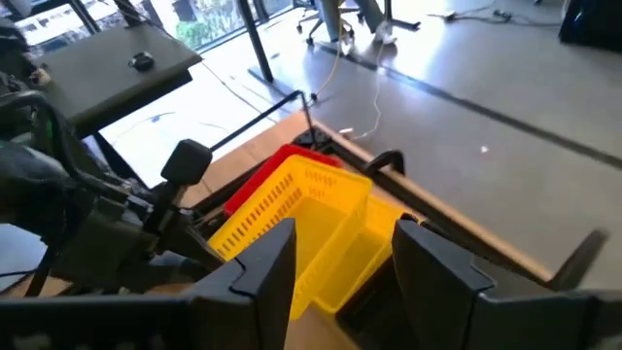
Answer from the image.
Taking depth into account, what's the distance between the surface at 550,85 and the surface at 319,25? 219 cm
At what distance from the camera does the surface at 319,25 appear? 330 cm
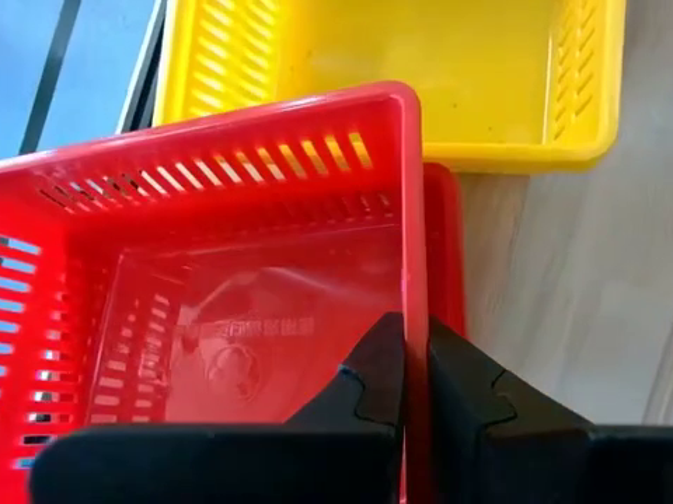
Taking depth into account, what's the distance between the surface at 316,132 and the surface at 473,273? 13 cm
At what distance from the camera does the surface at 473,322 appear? 23 cm
